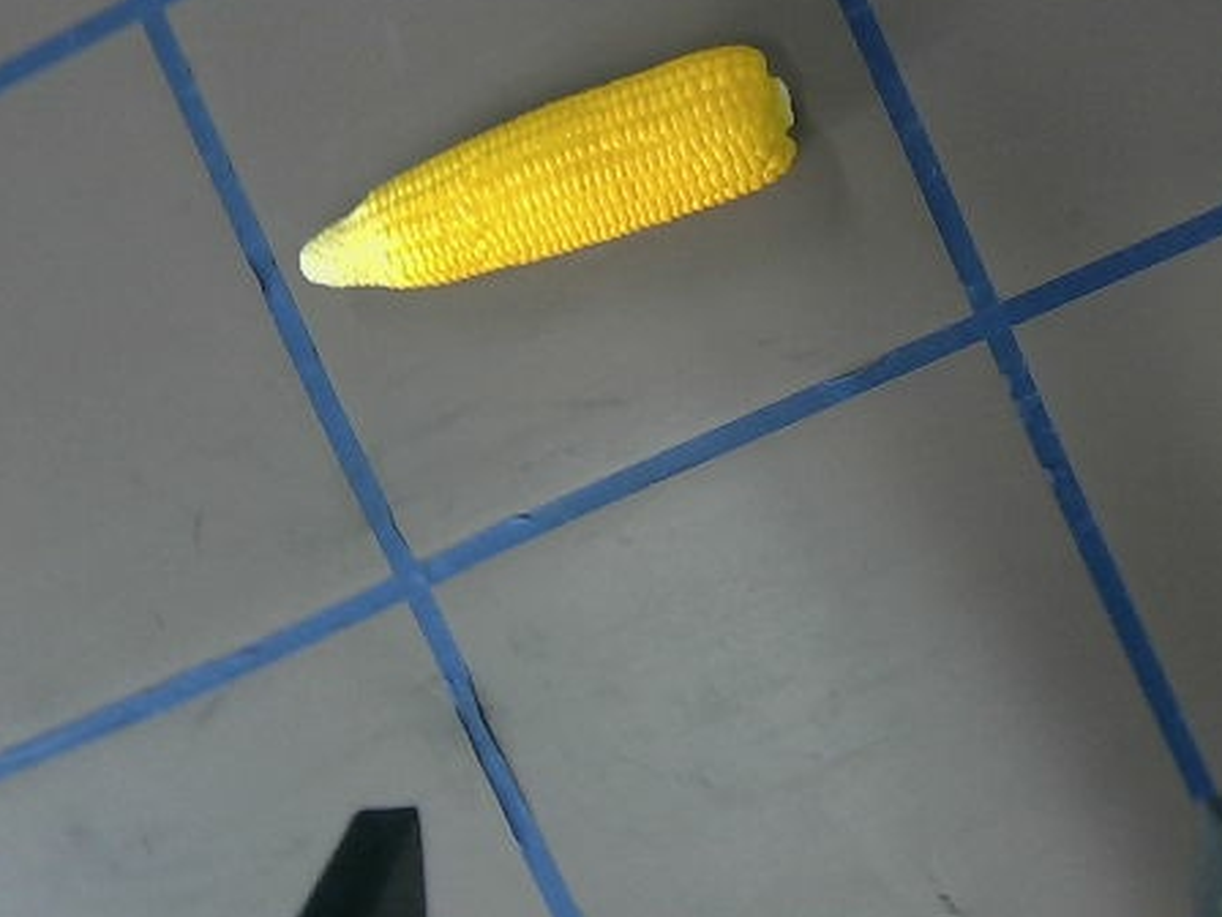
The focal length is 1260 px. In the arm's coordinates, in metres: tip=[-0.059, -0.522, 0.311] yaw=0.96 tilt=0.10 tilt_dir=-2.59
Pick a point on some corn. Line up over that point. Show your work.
Corn: at (677, 140)
Where the gripper would land: (812, 478)
Gap right in the picture ≈ -0.044 m
Gap up in the picture ≈ 0.119 m
Picture right, in the arm's axes = (cos(yaw), sin(yaw)) = (cos(0.96), sin(0.96)) = (0.574, 0.819)
Picture up, in the arm's axes = (-sin(yaw), cos(yaw)) = (-0.819, 0.574)
Move = gap right · picture right + gap up · picture up = -0.044 · (0.574, 0.819) + 0.119 · (-0.819, 0.574) = (-0.123, 0.032) m
Goal = tip + move = (-0.059, -0.522) + (-0.123, 0.032) = (-0.182, -0.490) m
Length of the move = √((-0.123)² + 0.032²) = 0.127 m
Lined up already (within 0.02 m)? 0.127 ≥ 0.02, so no
